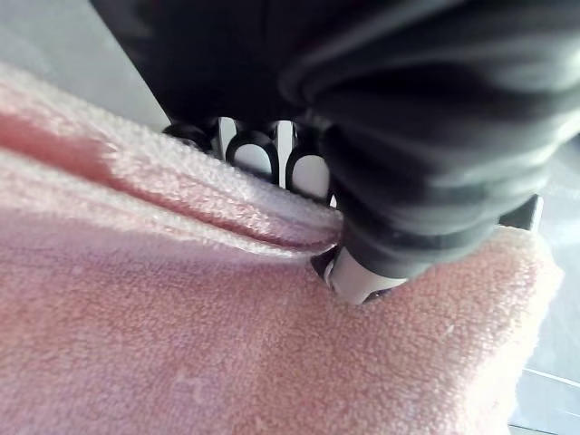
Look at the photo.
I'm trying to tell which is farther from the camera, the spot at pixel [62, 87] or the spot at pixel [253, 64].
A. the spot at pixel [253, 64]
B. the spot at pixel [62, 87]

B.

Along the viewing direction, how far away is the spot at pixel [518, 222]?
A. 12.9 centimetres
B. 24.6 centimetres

A.

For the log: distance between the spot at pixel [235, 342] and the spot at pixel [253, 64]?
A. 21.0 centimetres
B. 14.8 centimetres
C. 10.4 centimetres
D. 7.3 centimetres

C.

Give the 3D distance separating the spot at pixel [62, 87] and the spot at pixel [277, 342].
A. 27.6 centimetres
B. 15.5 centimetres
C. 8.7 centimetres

B.

